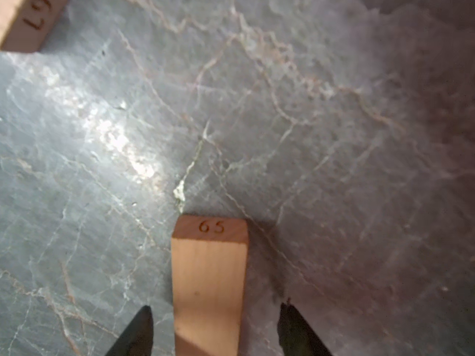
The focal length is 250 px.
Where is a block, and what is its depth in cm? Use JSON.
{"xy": [209, 240], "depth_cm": 7.9}
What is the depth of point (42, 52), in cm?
7.7
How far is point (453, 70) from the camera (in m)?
0.069
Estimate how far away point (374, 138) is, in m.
0.078
